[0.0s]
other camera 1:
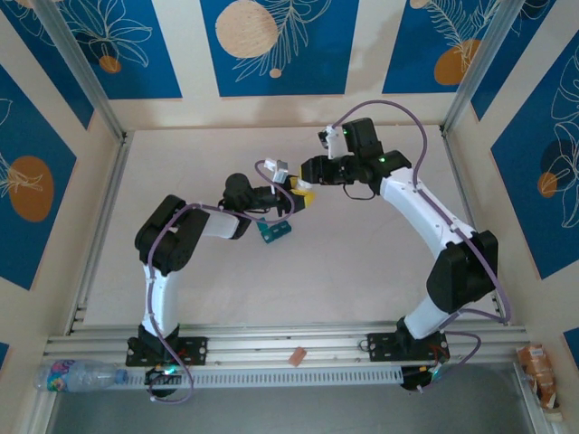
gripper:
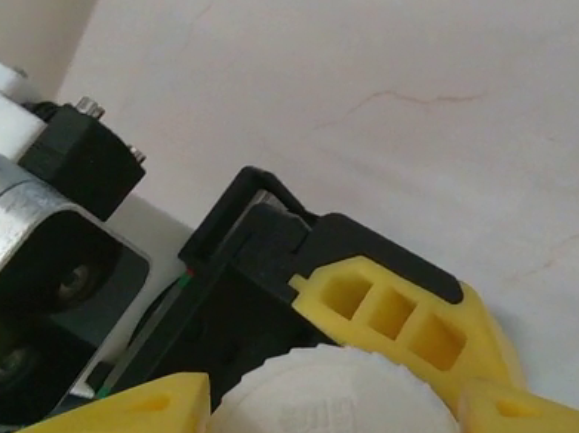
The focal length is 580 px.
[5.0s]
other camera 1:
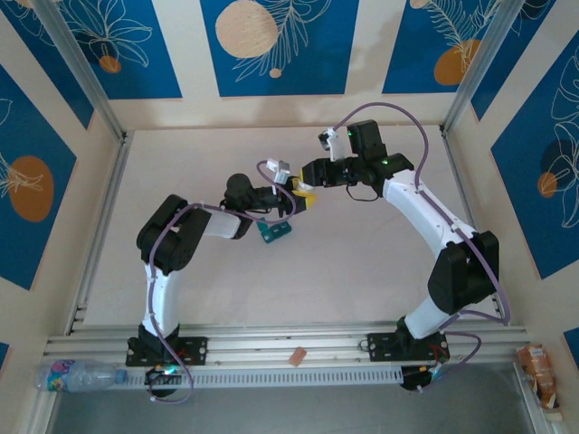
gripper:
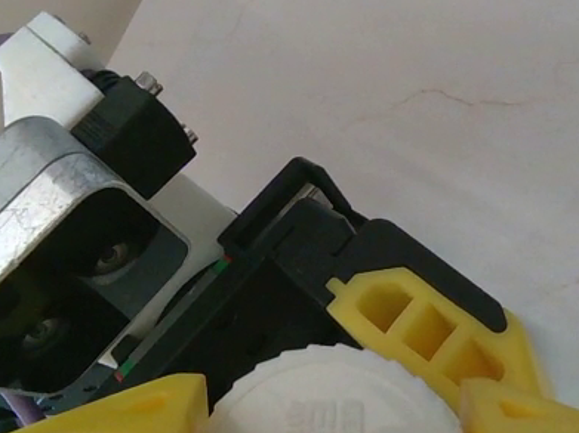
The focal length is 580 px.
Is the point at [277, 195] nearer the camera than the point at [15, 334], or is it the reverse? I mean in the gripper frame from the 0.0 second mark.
point at [15, 334]
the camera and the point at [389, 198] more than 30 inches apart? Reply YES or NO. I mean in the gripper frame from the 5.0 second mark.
NO
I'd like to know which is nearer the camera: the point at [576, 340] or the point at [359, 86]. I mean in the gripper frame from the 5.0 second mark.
point at [576, 340]
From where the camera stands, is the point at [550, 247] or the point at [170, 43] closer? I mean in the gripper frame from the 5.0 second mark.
point at [550, 247]
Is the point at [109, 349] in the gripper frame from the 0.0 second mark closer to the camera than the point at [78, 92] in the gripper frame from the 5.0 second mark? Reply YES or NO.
NO
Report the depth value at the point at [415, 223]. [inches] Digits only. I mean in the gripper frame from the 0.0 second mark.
13.6
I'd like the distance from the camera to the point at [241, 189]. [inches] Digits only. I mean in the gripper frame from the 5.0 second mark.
18.3
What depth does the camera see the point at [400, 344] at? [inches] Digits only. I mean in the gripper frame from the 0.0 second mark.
5.0
